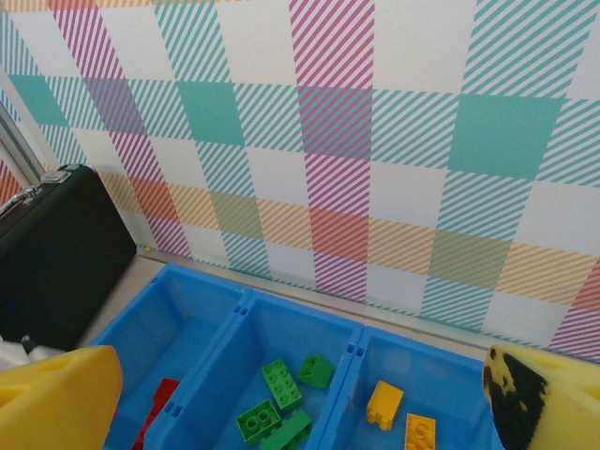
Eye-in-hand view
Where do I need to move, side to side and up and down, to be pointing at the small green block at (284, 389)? left: 1.7cm; down: 33.0cm
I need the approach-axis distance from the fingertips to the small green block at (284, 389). 26.7cm
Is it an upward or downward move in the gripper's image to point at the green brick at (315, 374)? down
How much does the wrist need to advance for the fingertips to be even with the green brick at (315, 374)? 28.1cm
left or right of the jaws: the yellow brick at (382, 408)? right
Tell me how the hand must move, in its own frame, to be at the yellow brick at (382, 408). right: 10.1cm; down: 31.6cm; forward: 22.9cm
